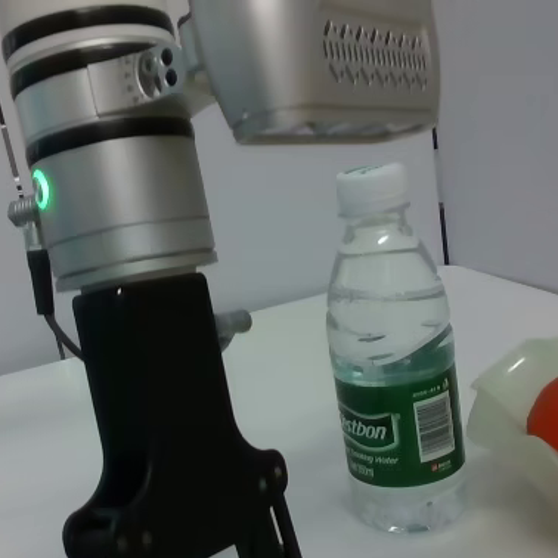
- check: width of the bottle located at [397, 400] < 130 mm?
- Yes.
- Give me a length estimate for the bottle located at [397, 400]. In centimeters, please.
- ~17.8 cm.
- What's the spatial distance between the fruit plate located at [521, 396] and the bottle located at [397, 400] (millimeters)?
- ~110 mm.
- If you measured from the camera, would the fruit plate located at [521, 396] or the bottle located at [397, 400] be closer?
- The bottle.
